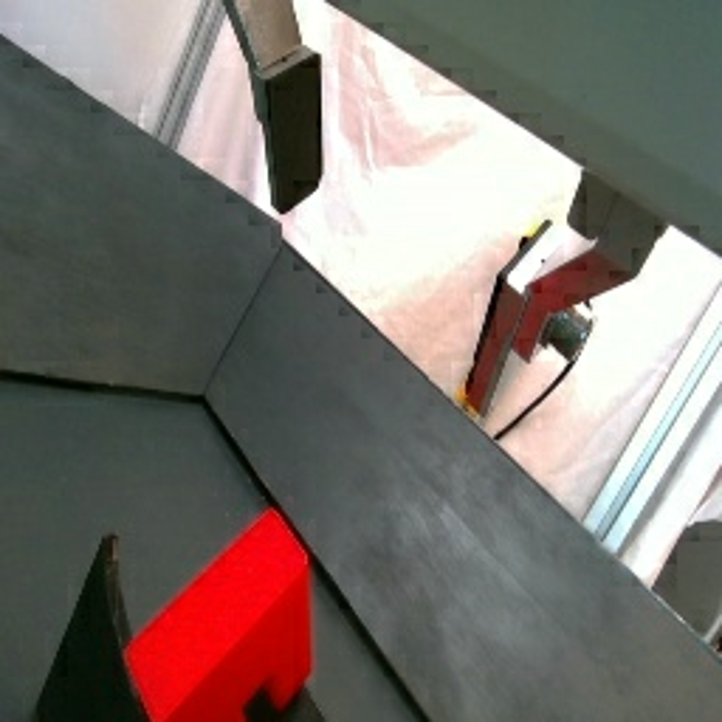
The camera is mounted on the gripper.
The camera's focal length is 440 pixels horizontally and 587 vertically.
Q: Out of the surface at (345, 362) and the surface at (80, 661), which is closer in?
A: The surface at (80, 661)
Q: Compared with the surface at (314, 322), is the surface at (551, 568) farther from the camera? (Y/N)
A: N
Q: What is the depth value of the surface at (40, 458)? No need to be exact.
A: About 303 millimeters
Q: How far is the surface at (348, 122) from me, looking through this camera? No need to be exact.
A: About 734 millimeters
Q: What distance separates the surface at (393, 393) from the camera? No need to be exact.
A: About 493 millimeters
